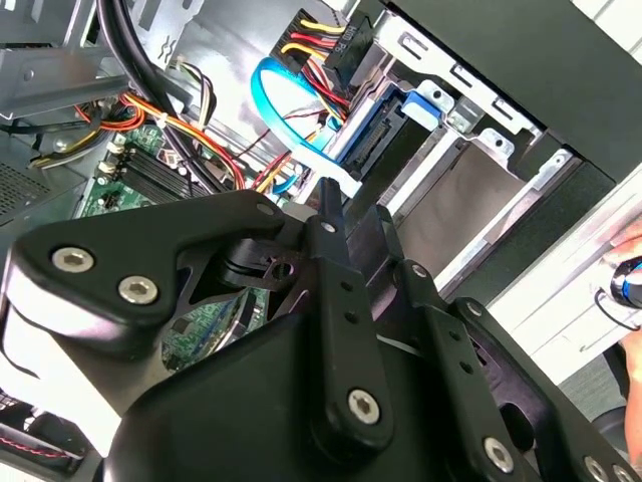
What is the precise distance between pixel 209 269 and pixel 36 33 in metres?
0.26

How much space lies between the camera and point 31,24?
248 mm

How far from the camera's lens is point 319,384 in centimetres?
6.7

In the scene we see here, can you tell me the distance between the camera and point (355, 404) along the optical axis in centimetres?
6.4

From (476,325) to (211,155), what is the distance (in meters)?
0.28

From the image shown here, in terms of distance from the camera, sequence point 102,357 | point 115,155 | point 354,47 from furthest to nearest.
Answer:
point 115,155, point 354,47, point 102,357

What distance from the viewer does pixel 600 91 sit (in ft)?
0.49

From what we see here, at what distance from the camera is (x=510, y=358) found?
10.5cm

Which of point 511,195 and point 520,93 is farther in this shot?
point 511,195

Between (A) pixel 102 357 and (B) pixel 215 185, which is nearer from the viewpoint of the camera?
(A) pixel 102 357

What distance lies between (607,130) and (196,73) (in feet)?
0.82

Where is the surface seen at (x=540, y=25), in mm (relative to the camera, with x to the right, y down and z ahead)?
(80, -77, 143)

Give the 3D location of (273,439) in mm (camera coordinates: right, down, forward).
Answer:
(-7, 31, 60)

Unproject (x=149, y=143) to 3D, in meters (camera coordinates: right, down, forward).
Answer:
(-0.145, -0.081, 0.336)

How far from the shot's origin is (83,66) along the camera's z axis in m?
0.24

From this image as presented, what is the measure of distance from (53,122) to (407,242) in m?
0.31

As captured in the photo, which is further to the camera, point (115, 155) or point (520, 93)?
point (115, 155)

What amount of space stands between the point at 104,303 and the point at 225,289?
49mm

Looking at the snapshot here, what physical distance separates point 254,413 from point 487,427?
0.138 ft

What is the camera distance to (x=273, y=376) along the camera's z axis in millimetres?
70

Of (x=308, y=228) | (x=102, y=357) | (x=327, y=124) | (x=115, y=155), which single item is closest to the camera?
(x=102, y=357)

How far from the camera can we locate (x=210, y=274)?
0.11 m

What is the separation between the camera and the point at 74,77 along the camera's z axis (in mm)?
238
